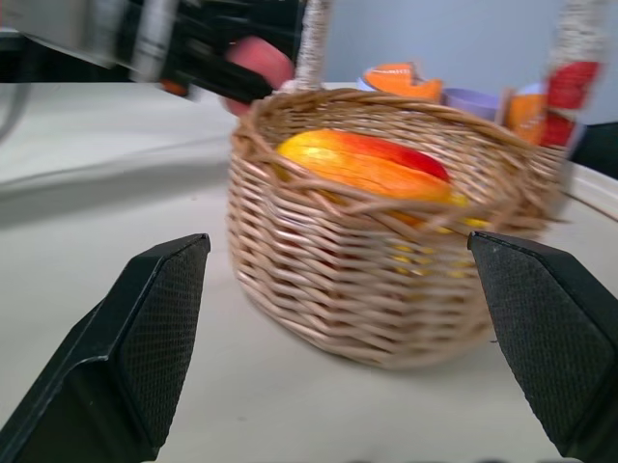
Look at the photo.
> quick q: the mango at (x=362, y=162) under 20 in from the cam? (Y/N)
Y
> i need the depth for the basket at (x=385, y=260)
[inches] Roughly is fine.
7 in
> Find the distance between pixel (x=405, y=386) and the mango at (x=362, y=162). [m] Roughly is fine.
0.12 m
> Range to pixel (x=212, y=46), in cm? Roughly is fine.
28 cm
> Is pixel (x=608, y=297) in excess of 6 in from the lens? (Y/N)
N
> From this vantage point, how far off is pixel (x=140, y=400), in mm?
61 mm
